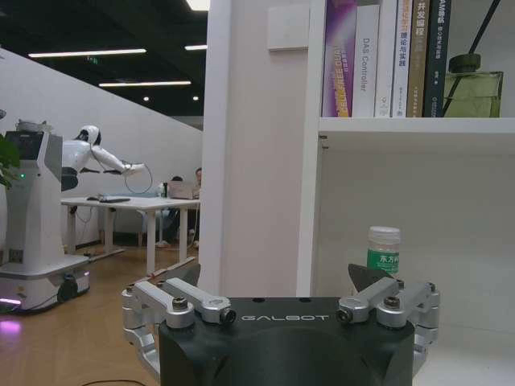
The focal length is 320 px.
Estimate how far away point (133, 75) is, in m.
6.728
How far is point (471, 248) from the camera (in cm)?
58.8
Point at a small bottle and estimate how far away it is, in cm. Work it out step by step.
Pixel: (383, 237)
Edges: (368, 249), (398, 252)
Size in the image = √((398 - 368)² + (252 - 249)²) = 30 px
Physical size ≈ 3.8 cm
Depth = focal length × physical size / size in the image = 320 × 3.8 / 30 = 40.5 cm
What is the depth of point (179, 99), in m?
6.643
